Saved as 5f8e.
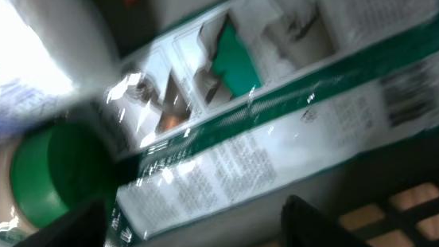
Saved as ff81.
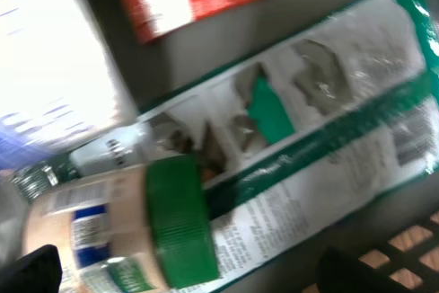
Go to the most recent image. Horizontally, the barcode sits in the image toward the left.
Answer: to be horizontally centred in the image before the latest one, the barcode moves left.
